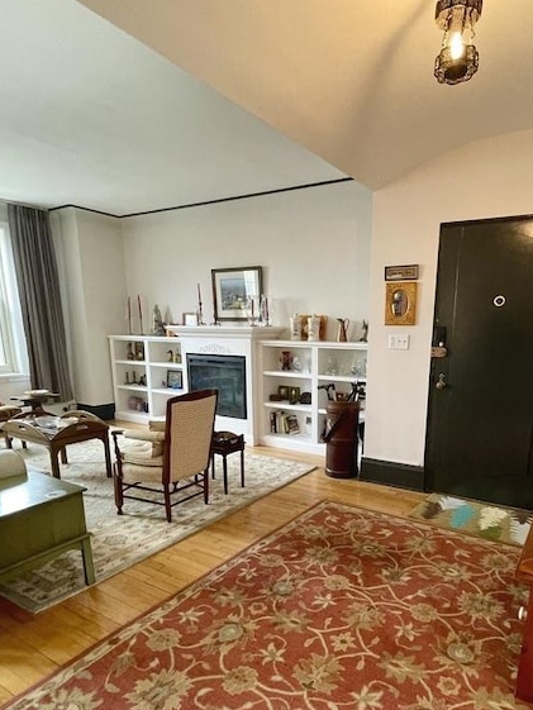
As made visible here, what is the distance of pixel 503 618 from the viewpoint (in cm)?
179

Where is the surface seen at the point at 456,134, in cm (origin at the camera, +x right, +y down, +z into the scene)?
(123, -136, 296)

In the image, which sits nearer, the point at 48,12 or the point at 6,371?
the point at 48,12

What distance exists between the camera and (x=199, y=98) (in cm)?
311

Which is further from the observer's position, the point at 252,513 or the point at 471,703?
the point at 252,513

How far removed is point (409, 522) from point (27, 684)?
2.25m

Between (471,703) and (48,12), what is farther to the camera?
(48,12)

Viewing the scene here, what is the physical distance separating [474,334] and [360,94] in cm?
171

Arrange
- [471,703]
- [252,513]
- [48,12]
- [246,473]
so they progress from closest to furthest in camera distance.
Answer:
[471,703] < [48,12] < [252,513] < [246,473]

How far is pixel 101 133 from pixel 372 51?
2.41m

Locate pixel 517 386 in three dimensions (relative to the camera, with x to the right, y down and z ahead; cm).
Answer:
(179, 23, 298)

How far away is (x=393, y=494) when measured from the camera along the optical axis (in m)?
3.36

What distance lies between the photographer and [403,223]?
3459 millimetres

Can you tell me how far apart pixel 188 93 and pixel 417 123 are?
1388 mm

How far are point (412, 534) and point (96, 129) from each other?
366 centimetres

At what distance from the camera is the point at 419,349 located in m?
3.41

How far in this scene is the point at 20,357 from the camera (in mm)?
6257

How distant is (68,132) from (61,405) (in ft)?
12.1

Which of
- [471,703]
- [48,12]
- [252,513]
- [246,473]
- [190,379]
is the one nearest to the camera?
[471,703]

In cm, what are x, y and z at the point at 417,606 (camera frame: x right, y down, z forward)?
(73, 122, 191)

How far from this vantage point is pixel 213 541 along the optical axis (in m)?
2.70

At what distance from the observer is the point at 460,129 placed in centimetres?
289

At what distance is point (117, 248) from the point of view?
6.84 metres
